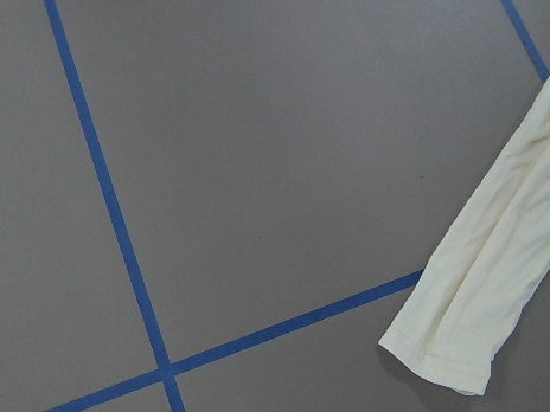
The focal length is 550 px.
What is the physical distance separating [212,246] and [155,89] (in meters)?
0.153

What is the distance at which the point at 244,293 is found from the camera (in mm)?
451

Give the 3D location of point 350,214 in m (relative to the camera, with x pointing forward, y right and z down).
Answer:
(0.468, 0.064, 0.008)

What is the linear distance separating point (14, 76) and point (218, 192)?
0.214 metres

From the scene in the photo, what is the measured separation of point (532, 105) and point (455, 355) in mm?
235

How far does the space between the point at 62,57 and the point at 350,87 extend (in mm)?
261

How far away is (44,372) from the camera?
433 millimetres

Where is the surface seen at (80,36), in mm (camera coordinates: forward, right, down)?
(513, -177, -154)

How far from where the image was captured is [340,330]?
0.443m

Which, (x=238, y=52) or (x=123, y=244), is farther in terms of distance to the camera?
(x=238, y=52)

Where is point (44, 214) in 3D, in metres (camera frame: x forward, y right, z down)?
(0.468, -0.194, 0.008)

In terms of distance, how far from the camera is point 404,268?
0.456m

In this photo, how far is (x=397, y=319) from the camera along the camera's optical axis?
0.439 meters

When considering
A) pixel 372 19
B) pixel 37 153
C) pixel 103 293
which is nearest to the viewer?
pixel 103 293

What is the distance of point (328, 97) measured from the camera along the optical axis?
1.633 ft

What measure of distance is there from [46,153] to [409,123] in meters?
0.318

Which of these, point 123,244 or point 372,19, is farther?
point 372,19

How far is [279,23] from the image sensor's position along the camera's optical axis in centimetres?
51.7

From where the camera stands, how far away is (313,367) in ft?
1.426

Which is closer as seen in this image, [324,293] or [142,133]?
[324,293]

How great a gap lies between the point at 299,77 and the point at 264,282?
0.188m

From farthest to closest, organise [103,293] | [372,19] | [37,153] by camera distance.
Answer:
1. [372,19]
2. [37,153]
3. [103,293]

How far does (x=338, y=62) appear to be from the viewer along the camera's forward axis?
0.507 metres
